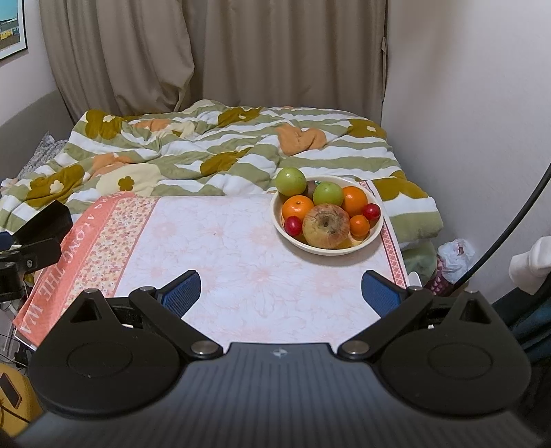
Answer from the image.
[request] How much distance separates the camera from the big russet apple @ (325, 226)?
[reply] 14.8 inches
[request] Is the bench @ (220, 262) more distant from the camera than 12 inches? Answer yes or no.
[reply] Yes
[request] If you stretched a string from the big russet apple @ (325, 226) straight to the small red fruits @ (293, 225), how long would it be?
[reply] 2.1 inches
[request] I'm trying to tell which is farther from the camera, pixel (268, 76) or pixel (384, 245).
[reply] Pixel (268, 76)
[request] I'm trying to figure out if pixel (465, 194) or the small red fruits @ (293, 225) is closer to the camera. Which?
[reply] The small red fruits @ (293, 225)
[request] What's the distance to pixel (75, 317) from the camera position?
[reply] 2.4 inches
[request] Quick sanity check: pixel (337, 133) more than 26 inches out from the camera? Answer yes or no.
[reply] Yes
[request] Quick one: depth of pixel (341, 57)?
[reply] 51.2 inches
